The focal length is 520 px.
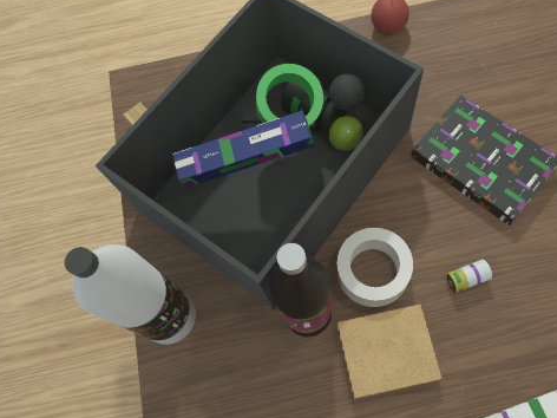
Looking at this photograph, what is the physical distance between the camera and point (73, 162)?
1.73 meters

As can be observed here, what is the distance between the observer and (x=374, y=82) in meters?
0.87

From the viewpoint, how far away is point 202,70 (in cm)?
84.3

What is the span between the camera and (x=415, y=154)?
2.911ft

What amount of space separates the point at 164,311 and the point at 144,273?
0.10m

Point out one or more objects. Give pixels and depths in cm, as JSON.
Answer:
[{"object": "book", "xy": [485, 158], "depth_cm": 86.0}, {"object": "battery", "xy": [469, 275], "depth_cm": 78.5}, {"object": "ball", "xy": [346, 91], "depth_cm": 82.2}]

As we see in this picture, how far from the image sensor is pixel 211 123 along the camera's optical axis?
3.130 ft

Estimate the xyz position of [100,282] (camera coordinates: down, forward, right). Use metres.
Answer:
(0.082, 0.586, -0.195)

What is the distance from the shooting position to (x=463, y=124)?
2.915ft

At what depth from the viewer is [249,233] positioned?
88.4cm

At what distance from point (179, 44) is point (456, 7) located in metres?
1.11

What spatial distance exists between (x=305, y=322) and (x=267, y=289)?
0.07m

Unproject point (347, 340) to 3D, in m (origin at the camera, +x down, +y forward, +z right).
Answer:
(0.198, 0.776, 0.104)

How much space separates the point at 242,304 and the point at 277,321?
0.07 meters

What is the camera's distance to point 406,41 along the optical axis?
1002 millimetres
